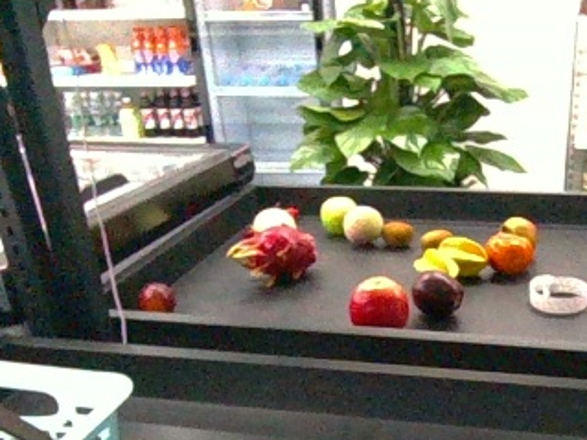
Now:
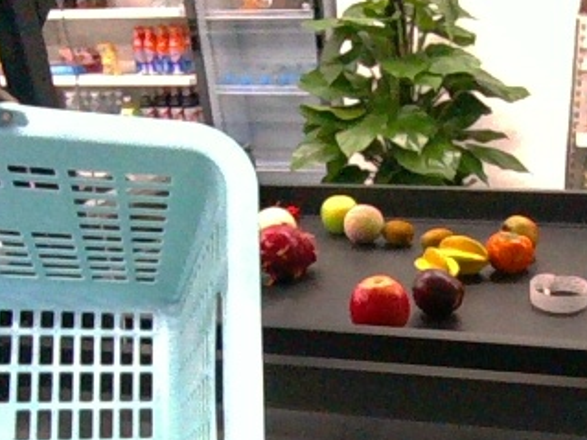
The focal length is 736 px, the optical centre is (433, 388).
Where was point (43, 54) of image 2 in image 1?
[43, 55]
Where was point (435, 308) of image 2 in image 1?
[434, 309]
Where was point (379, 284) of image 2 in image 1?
[379, 285]
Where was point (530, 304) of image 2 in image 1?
[530, 306]
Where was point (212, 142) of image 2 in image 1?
moved
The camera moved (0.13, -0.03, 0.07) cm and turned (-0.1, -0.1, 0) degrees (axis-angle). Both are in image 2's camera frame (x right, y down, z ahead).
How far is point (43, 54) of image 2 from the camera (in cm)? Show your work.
In image 1: (43, 55)
Lens distortion: small
Without the rotation = (43, 55) rotated by (0.1, 0.1, 0) degrees = (44, 54)
Shift in x = 44 - 43 = 1 px, too small to triangulate
Depth ≈ 87.8 cm
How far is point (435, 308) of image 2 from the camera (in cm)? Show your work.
In image 1: (434, 309)
Lens distortion: small
Without the rotation = (434, 309) rotated by (0.1, 0.1, 0) degrees = (435, 308)
Shift in x = 435 - 435 = 0 px, too small to triangulate
Depth ≈ 117.7 cm
